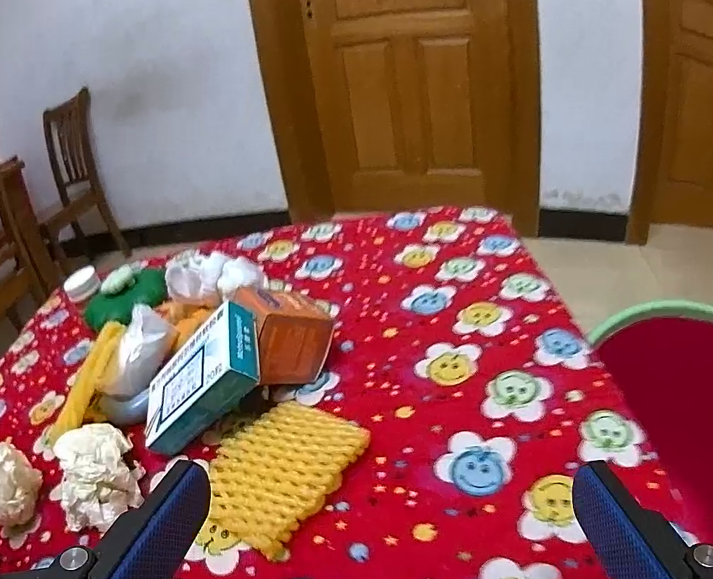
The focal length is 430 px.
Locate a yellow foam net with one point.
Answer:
[286, 470]

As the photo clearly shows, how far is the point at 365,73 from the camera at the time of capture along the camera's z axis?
156.7 cm

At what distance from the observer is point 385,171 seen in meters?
1.773

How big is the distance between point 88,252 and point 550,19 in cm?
243.4

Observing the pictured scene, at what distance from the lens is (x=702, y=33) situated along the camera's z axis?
104.0 centimetres

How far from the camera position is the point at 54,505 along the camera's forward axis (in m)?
0.201

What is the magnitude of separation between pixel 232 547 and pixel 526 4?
1500 mm

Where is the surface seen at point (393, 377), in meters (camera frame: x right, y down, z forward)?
(0.022, 0.052, 0.253)

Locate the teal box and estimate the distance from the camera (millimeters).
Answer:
(206, 379), 199 millimeters

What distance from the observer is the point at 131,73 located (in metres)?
1.560

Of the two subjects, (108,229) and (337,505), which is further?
(108,229)

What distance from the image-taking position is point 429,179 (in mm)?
1736

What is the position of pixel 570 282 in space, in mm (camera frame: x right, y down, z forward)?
(679, -35, 1267)

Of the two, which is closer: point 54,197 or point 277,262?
point 277,262

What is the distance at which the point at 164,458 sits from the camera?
0.729 feet

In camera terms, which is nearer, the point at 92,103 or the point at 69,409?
the point at 69,409

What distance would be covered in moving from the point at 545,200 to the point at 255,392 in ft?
4.790

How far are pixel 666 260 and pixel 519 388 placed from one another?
1505 mm

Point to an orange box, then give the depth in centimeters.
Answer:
(290, 337), 24.1 centimeters

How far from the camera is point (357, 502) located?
0.607ft
